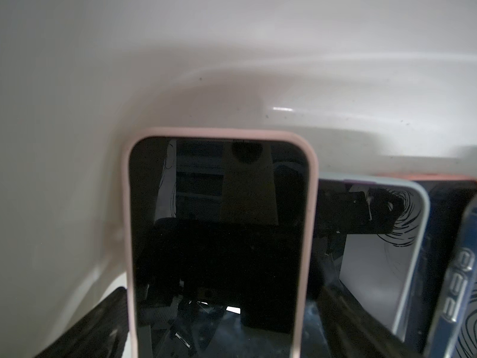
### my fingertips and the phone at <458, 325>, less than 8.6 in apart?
Yes.

